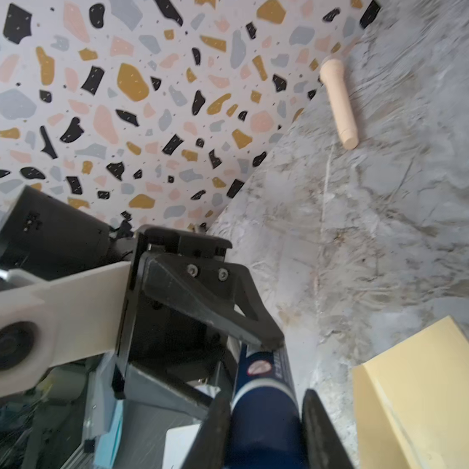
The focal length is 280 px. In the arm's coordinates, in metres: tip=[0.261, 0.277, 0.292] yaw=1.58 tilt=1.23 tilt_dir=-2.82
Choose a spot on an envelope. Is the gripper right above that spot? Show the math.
Envelope: pixel (449, 409)
Where the gripper would land: (262, 405)
Gap right in the picture ≈ 0.000 m
Gap up in the picture ≈ 0.027 m
Picture right, in the arm's axes = (cos(yaw), sin(yaw)) = (cos(1.58), sin(1.58)) = (-0.009, 1.000)
Picture up, in the arm's axes = (-sin(yaw), cos(yaw)) = (-1.000, -0.009)
Move = gap right * picture right + gap up * picture up = 0.000 * (-0.009, 1.000) + 0.027 * (-1.000, -0.009) = (-0.027, 0.000) m
New position = tip + move = (0.261, 0.277) + (-0.027, 0.000) = (0.234, 0.277) m
Length of the move = sqrt((-0.027)^2 + 0.000^2) = 0.027 m
Lined up (within 0.02 m)? 0.027 >= 0.02, so no
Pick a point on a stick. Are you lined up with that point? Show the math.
Stick: pixel (264, 412)
Where the gripper would land: (262, 405)
Gap right in the picture ≈ 0.010 m
Gap up in the picture ≈ -0.004 m
Picture right, in the arm's axes = (cos(yaw), sin(yaw)) = (cos(1.58), sin(1.58)) = (-0.009, 1.000)
Picture up, in the arm's axes = (-sin(yaw), cos(yaw)) = (-1.000, -0.009)
Move = gap right * picture right + gap up * picture up = 0.010 * (-0.009, 1.000) + (-0.004) * (-1.000, -0.009) = (0.004, 0.010) m
New position = tip + move = (0.261, 0.277) + (0.004, 0.010) = (0.265, 0.287) m
Length of the move = sqrt(0.004^2 + 0.010^2) = 0.011 m
Lined up (within 0.02 m)? 0.011 < 0.02, so yes
